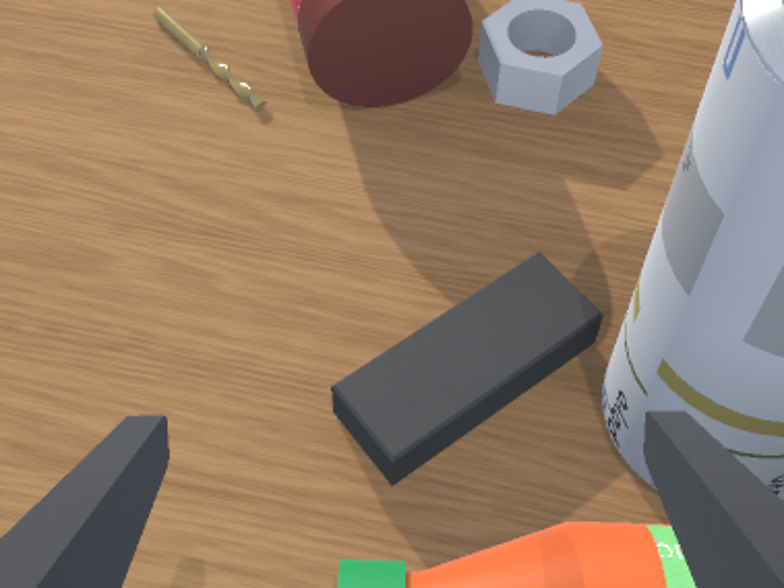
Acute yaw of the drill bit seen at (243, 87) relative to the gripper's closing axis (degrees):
49
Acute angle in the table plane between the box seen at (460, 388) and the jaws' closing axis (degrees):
37
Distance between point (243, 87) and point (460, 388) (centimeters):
12.6
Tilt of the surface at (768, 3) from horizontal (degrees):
44
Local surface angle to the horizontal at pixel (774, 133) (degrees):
90
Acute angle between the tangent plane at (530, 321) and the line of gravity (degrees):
90
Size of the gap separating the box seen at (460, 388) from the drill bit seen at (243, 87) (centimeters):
9.7
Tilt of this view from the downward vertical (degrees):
33
